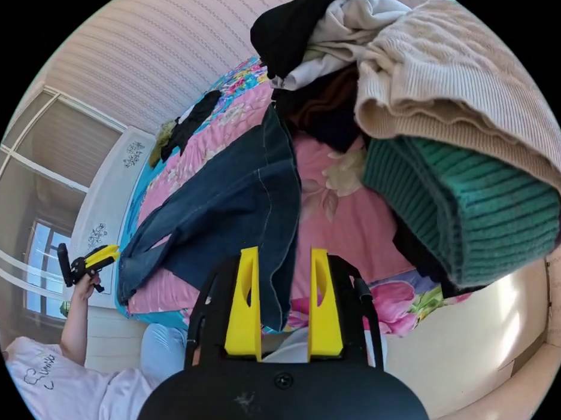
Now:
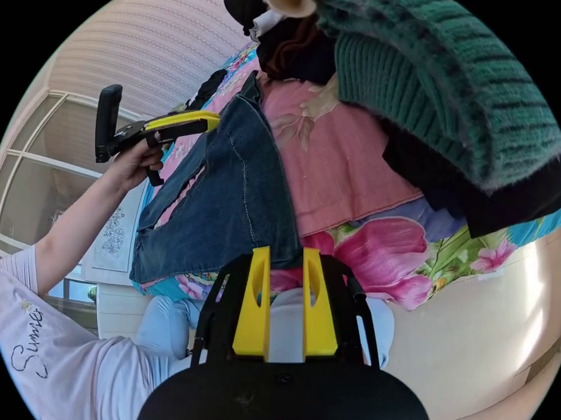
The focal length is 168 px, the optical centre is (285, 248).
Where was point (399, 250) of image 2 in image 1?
[397, 300]
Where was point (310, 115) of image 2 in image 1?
[333, 188]
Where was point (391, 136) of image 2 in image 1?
[400, 224]
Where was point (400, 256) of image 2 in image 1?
[397, 303]
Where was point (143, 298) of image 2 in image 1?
[129, 322]
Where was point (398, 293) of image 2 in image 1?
[395, 327]
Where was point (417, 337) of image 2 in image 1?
[400, 349]
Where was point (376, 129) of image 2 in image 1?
[389, 216]
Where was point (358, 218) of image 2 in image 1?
[372, 281]
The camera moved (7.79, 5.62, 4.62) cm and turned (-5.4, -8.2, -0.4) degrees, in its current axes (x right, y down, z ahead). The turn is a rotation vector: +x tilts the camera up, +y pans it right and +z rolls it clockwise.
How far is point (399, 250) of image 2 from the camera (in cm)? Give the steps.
In image 1: (397, 300)
Lens distortion: too large to triangulate
Estimated depth ≈ 13.9 cm
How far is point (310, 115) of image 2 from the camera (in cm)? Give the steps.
In image 1: (333, 188)
Lens distortion: too large to triangulate
Estimated depth ≈ 17.5 cm
